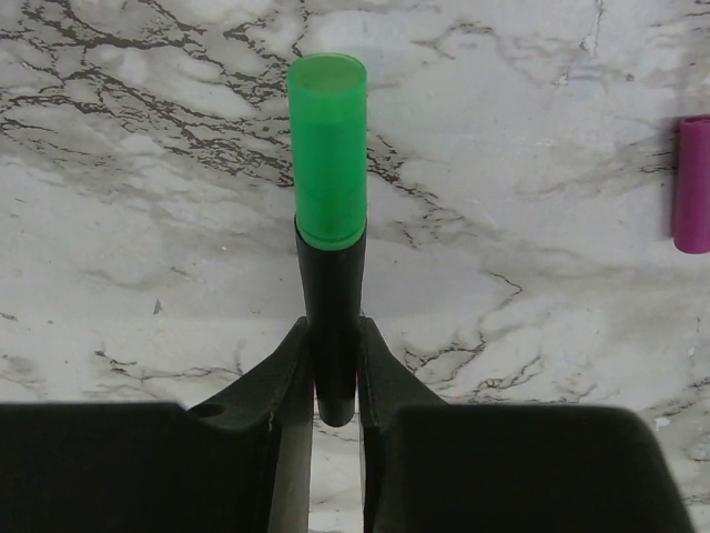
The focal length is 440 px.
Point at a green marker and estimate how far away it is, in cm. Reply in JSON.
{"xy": [326, 82], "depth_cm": 7.2}
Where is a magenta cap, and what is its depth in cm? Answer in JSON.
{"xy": [691, 217], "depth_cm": 12.6}
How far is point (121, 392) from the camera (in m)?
0.180
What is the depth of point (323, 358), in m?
0.121
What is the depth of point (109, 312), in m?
0.156
